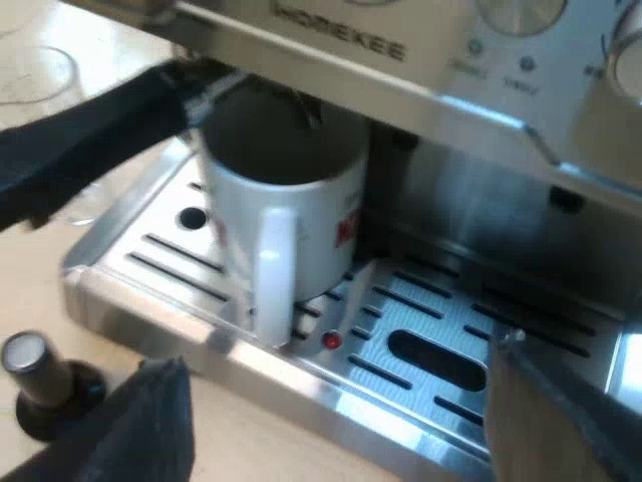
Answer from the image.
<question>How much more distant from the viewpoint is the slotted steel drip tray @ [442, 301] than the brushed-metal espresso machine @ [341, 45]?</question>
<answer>By about 184 millimetres.</answer>
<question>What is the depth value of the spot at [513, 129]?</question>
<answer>I'd estimate 164 millimetres.</answer>
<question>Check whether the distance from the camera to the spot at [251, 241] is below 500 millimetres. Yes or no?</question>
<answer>Yes.</answer>
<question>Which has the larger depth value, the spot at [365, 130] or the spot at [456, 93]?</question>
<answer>I'd go with the spot at [365, 130].</answer>
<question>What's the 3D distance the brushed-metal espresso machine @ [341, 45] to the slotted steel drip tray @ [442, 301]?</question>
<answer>I get 212 millimetres.</answer>
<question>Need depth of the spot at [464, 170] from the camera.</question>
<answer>Around 324 millimetres.</answer>
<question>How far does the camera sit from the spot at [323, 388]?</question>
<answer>Somewhere near 319 millimetres.</answer>
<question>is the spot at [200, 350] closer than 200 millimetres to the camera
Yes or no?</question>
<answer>No.</answer>
